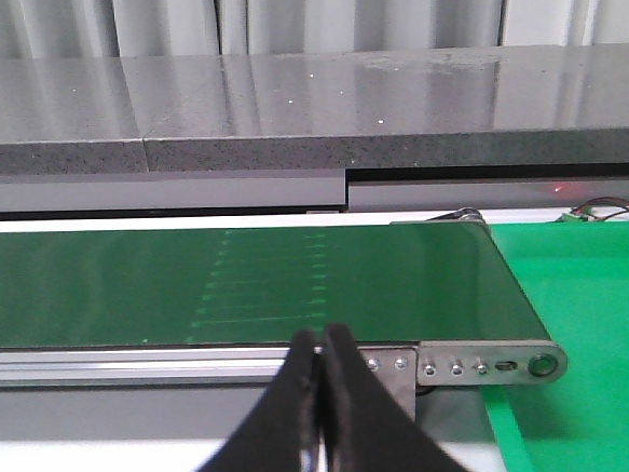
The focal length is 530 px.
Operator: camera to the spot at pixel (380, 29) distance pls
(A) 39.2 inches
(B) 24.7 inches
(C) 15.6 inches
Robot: A
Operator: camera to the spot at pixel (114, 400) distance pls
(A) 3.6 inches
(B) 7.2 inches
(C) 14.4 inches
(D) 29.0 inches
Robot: C
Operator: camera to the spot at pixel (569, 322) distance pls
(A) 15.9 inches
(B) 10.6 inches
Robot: A
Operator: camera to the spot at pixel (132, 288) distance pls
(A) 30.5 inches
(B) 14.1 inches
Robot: B
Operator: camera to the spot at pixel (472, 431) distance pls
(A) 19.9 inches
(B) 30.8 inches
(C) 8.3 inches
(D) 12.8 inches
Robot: D
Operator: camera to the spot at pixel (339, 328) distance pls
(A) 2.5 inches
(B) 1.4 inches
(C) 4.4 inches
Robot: C
